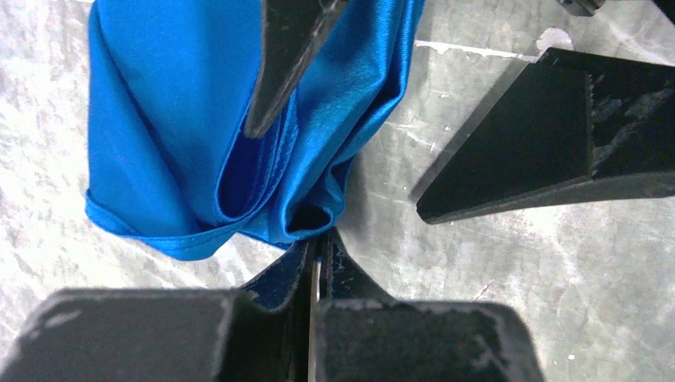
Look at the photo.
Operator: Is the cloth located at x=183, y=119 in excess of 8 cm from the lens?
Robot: yes
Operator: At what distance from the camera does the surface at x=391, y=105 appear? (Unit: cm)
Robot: The surface at x=391, y=105 sits about 12.7 cm away.
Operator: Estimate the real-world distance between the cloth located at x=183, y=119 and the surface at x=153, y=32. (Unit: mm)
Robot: Straight line: 41 mm.
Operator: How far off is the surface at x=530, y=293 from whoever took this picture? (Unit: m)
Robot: 0.155 m or so.
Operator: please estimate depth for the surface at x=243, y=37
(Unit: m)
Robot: Approximately 0.147 m.
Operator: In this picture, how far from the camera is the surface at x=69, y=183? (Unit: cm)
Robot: Roughly 19.4 cm.
